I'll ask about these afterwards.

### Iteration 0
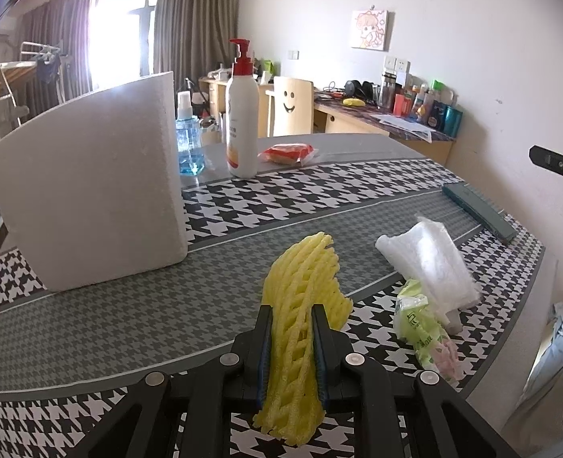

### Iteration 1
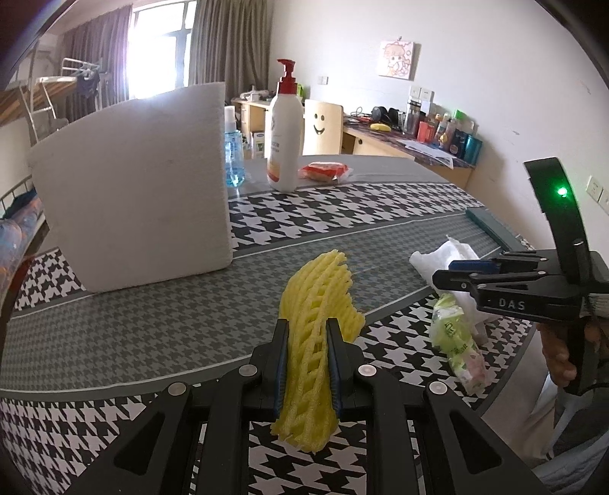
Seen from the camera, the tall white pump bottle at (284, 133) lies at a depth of 11.0 inches.
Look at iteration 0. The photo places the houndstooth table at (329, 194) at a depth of 13.0 inches.
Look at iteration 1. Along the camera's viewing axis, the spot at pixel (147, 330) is 6.1 inches out.
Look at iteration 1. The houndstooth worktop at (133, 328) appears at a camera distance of 6.0 inches.
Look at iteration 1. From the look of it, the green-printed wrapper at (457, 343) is 5.4 inches from the camera.
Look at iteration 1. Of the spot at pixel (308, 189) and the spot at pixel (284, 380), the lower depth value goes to the spot at pixel (284, 380).
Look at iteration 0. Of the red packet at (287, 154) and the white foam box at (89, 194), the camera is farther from the red packet.
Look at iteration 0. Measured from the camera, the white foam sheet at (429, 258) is 8.3 inches away.
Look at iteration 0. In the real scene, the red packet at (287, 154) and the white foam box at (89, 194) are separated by 11.8 inches, point to point.
